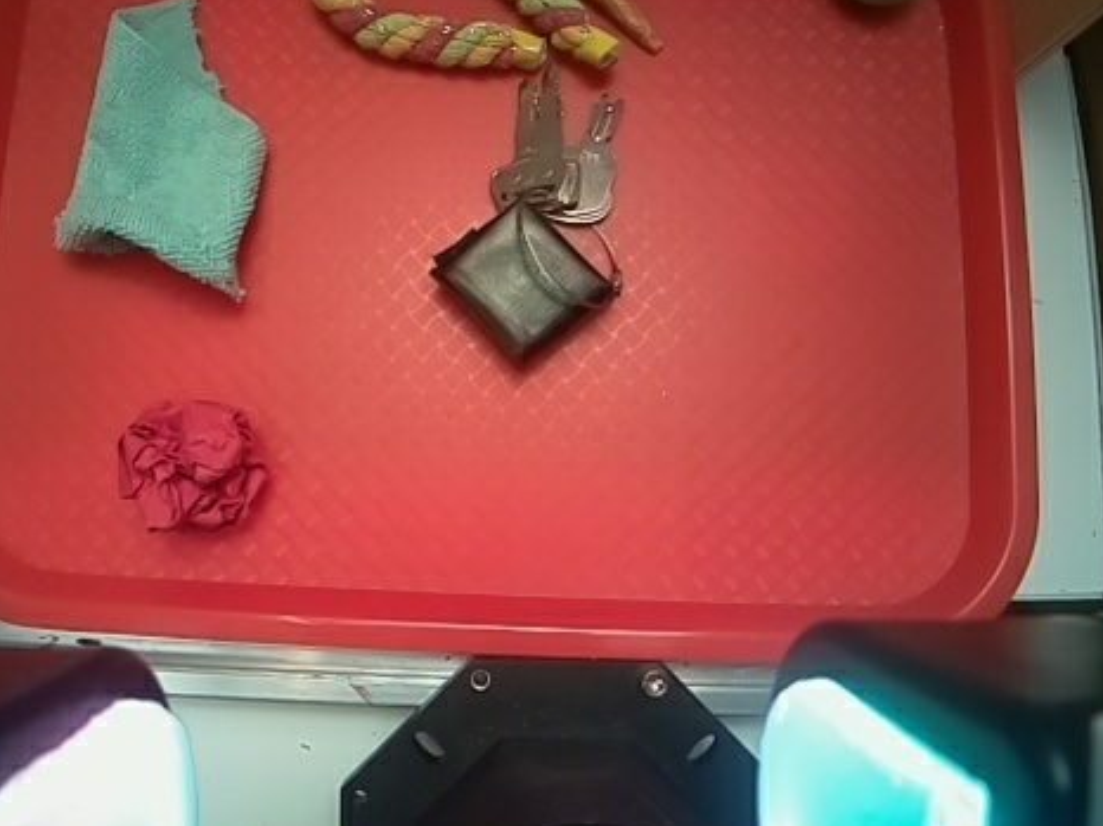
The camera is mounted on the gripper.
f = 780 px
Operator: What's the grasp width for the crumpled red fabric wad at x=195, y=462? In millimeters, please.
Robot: 48mm.
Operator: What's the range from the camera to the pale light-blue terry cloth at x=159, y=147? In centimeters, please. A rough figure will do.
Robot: 30cm.
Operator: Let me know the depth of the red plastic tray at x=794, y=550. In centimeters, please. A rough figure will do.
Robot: 29cm.
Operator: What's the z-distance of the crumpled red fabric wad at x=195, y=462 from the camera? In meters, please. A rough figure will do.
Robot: 0.26m.
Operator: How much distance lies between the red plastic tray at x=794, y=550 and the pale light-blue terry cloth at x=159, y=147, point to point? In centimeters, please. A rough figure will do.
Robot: 29cm.
